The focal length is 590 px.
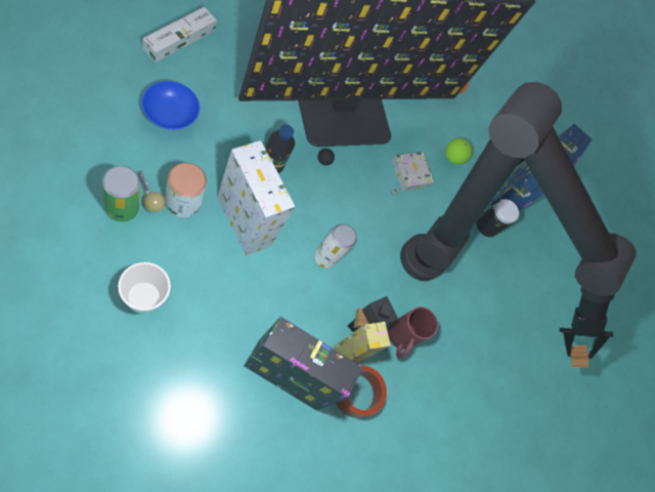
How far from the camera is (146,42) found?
4.336 ft

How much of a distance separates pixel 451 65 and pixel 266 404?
2.746 feet

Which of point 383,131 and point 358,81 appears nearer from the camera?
point 358,81

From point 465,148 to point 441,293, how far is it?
369mm

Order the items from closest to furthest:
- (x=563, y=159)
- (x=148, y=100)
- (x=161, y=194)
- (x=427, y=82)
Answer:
(x=563, y=159), (x=161, y=194), (x=148, y=100), (x=427, y=82)

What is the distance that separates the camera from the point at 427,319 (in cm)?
124.1

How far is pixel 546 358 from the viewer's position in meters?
1.381

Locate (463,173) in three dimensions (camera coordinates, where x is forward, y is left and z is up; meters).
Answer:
(1.502, -0.343, 0.182)

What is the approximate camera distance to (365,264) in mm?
1327

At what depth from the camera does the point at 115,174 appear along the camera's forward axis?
1.100m

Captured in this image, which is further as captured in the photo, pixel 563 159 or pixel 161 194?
pixel 161 194

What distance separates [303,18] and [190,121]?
1.190 ft

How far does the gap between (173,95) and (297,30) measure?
0.363 m

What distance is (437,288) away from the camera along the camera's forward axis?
1.361 m

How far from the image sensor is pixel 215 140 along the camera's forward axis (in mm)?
1326

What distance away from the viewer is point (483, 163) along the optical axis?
39.65 inches

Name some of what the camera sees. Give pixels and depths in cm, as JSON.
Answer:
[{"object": "bowl", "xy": [170, 105], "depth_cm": 132.0}, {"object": "box", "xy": [303, 365], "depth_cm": 100.2}, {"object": "monitor", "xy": [369, 57], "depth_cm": 124.6}, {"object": "can", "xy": [335, 246], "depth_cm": 118.5}]

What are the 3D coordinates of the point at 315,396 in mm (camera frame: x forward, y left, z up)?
(1092, 22, -275)
